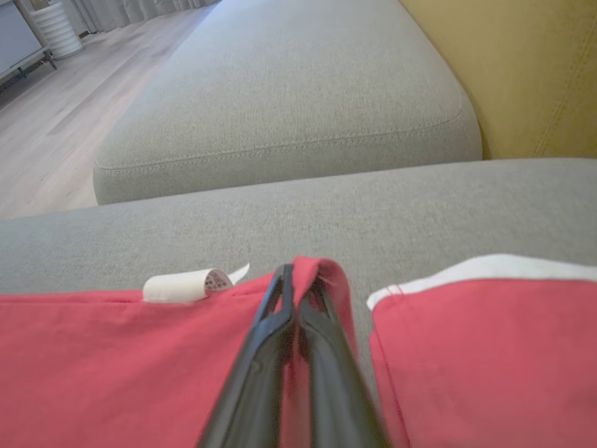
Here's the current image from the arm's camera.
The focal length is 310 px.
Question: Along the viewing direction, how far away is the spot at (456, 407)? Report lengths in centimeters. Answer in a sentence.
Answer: It's roughly 9.1 cm from the lens.

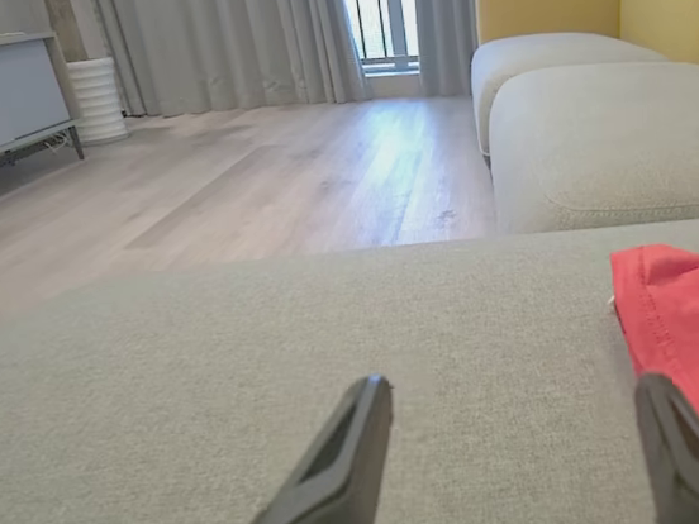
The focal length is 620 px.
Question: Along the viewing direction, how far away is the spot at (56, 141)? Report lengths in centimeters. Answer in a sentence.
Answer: It's roughly 326.0 cm from the lens.

